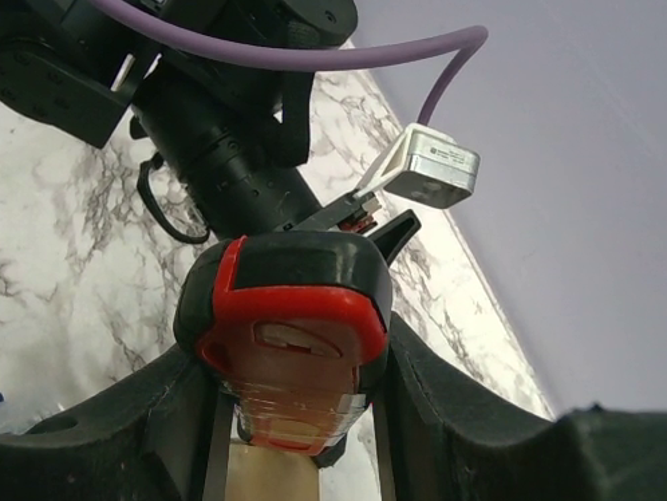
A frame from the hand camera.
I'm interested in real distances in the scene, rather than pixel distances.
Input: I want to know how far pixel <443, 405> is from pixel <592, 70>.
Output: 20.5 inches
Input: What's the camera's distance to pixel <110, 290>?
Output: 17.3 inches
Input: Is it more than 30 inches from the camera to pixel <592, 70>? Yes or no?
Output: No
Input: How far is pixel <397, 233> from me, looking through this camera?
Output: 9.6 inches
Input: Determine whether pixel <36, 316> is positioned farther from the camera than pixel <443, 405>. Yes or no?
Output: Yes
